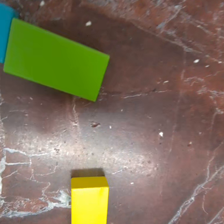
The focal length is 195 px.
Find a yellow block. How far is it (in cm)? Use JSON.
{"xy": [89, 212], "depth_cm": 16.1}
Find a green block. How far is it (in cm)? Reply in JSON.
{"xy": [55, 60], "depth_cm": 12.1}
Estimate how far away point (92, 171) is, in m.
0.17
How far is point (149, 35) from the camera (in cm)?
13.7
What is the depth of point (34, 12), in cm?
12.4
